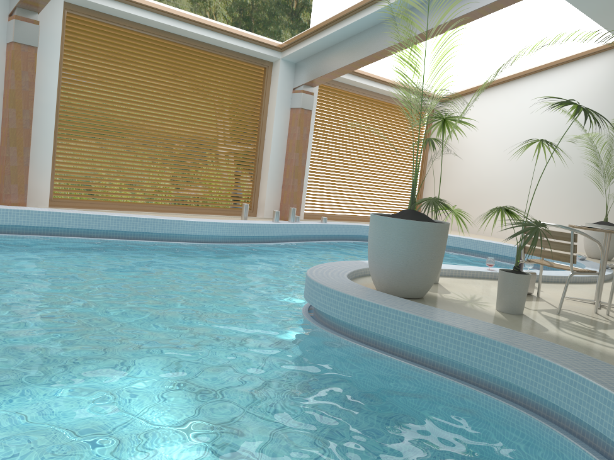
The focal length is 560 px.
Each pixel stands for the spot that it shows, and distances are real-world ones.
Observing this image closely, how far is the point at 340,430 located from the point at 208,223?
19.6 feet

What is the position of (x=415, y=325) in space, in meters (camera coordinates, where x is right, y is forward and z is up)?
(0.71, 3.62, -0.62)

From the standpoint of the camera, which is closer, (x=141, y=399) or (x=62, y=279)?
(x=141, y=399)

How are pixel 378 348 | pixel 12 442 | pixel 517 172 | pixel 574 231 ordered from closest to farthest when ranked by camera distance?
pixel 12 442 < pixel 378 348 < pixel 574 231 < pixel 517 172

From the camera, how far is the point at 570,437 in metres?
2.77

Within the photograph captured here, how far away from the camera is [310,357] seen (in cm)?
359

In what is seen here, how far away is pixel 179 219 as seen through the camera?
8064 mm

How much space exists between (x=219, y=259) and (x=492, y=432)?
4.76 metres

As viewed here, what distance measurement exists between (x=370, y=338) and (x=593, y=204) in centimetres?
930

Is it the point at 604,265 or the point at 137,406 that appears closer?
the point at 137,406

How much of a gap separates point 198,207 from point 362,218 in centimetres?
441

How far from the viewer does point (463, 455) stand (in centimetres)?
246

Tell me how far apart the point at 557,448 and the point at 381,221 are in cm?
221

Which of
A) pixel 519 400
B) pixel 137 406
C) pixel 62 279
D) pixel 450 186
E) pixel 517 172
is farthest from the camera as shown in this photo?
pixel 450 186

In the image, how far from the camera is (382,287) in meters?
4.56

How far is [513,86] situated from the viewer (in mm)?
12769

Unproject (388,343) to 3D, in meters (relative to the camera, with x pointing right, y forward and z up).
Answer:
(0.57, 3.89, -0.79)

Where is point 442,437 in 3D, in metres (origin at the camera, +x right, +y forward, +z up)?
(0.64, 2.62, -0.98)

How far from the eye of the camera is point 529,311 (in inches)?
180

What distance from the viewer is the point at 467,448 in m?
2.54

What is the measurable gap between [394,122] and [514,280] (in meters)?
9.93

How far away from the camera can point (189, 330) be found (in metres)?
3.86

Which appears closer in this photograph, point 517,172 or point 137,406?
point 137,406
